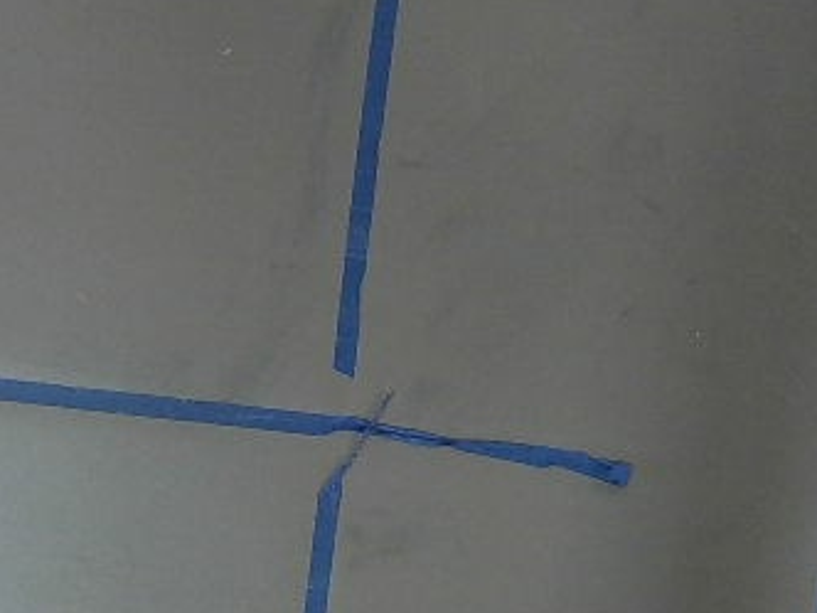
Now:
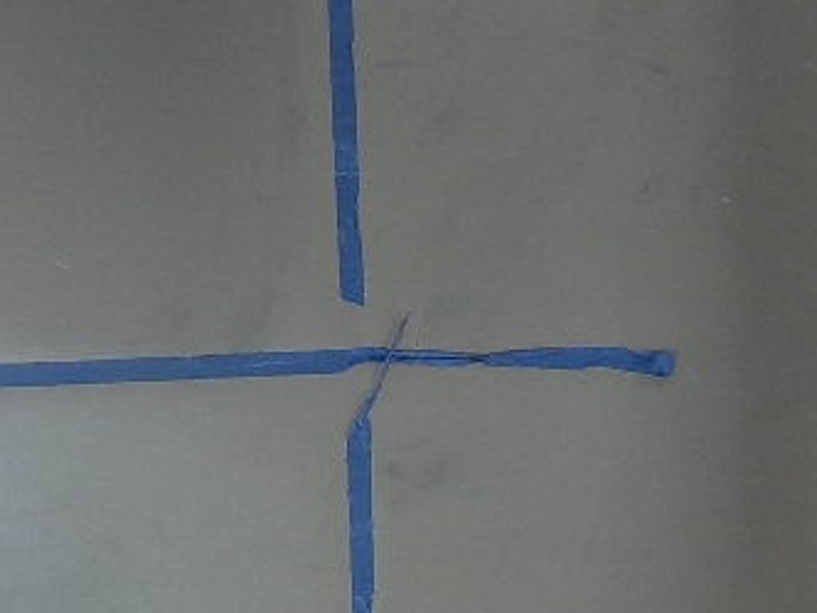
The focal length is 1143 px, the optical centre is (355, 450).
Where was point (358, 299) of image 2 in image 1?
[348, 371]
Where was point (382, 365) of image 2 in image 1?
[361, 435]
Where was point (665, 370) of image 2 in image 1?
[621, 480]
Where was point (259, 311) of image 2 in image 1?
[256, 368]
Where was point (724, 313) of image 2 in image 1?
[682, 437]
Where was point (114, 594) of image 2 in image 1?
[78, 610]
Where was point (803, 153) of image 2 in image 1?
[773, 303]
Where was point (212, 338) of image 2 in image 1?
[208, 386]
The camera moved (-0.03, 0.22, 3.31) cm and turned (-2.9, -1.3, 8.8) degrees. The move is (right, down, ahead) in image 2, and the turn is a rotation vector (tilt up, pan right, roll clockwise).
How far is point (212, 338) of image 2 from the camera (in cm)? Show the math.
Match in image 1: (208, 386)
Lens distortion: small
Without the rotation = (208, 386) rotated by (2.9, 1.3, -8.8) degrees = (221, 350)
Disparity in y = 350 - 338 = 12 px
Pixels from centre = 350 - 450 = -100 px
Depth = (focal length * move down - pixels from centre * move ahead) / disparity = (1143 * 0.22 - (-100) * 3.31) / 12 = (251.46 - (-331)) / 12 = 582.46 / 12 = 48.5 cm
